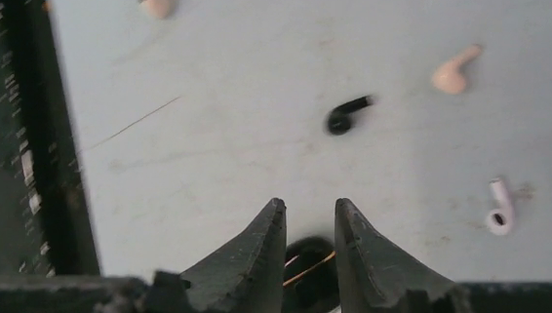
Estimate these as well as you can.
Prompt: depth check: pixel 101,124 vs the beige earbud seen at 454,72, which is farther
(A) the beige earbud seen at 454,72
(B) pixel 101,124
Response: (B) pixel 101,124

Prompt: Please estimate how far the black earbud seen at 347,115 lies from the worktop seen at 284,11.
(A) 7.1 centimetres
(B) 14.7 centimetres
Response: (A) 7.1 centimetres

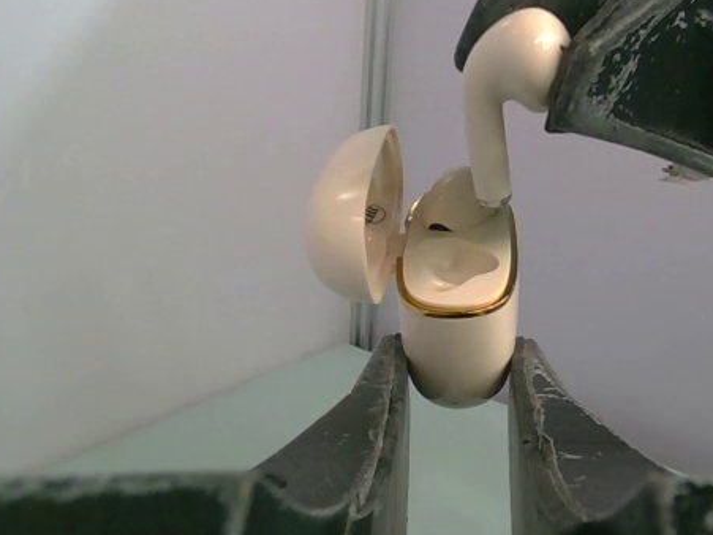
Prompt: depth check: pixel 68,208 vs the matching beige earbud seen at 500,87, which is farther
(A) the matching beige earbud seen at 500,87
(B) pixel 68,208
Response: (B) pixel 68,208

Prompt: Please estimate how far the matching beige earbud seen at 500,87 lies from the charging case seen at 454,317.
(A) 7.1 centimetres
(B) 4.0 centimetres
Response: (B) 4.0 centimetres

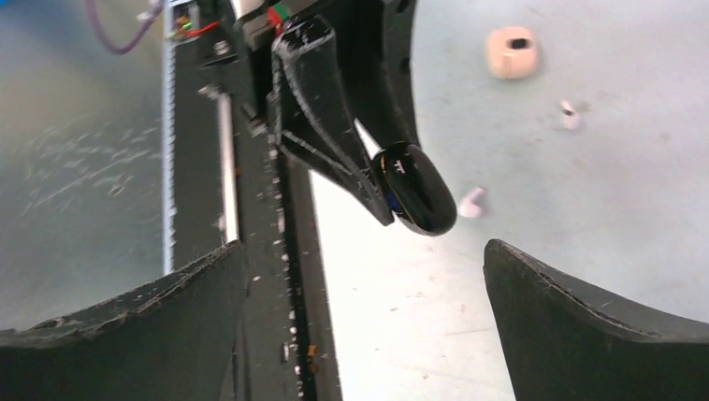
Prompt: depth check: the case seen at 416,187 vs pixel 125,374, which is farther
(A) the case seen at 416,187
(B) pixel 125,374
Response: (A) the case seen at 416,187

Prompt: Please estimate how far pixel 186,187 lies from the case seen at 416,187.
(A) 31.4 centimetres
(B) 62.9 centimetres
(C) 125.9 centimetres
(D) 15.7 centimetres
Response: (A) 31.4 centimetres

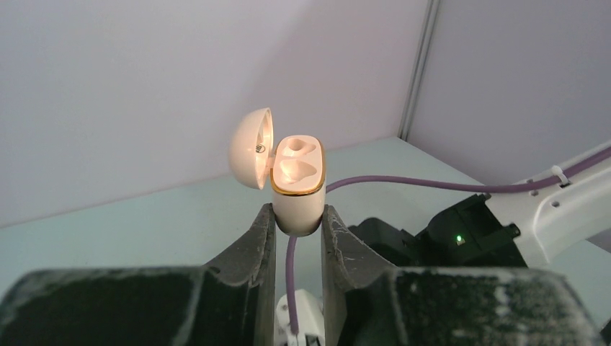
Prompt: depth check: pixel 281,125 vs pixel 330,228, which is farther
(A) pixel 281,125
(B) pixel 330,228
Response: (A) pixel 281,125

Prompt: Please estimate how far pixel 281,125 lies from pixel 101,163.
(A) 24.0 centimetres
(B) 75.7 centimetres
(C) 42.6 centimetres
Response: (C) 42.6 centimetres

